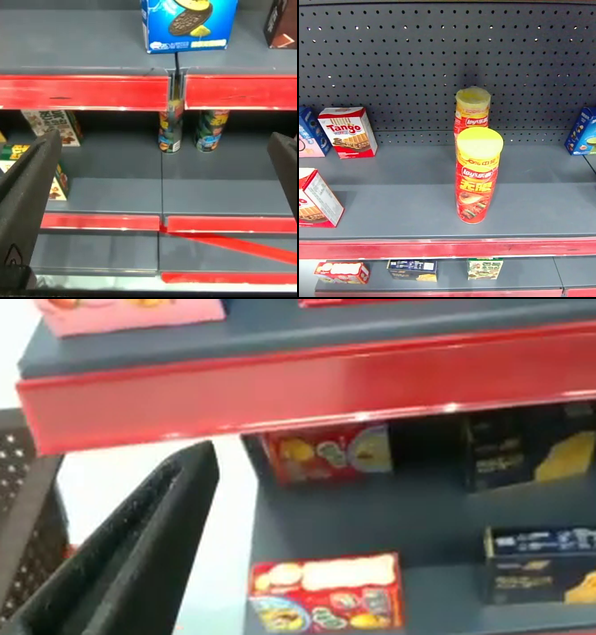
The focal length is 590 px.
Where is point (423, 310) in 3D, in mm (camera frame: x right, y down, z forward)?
(62, -75, 284)

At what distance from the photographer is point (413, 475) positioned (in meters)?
0.712

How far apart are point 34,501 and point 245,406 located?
0.127 m

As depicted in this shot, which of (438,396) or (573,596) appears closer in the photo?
(438,396)

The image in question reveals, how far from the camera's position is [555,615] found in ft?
1.911

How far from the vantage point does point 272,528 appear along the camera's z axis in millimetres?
705

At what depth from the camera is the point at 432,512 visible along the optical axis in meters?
0.672

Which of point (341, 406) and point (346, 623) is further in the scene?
point (346, 623)

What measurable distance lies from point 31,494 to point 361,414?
18.1 cm

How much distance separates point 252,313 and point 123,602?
23.2cm

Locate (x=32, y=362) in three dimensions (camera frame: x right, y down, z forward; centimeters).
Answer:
(-12.3, -4.9, 31.1)

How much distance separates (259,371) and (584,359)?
0.517 ft

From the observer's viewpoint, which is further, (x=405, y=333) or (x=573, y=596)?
(x=573, y=596)

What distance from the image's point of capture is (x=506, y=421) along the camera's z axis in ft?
2.029

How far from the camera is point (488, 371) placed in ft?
0.920

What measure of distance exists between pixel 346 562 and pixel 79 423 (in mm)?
314

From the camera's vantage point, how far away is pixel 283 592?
1.829 ft

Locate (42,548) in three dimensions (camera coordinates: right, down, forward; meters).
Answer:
(-0.137, 0.045, 0.350)

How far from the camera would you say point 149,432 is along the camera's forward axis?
312 mm

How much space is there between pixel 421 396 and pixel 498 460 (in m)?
0.379

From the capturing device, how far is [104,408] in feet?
1.013
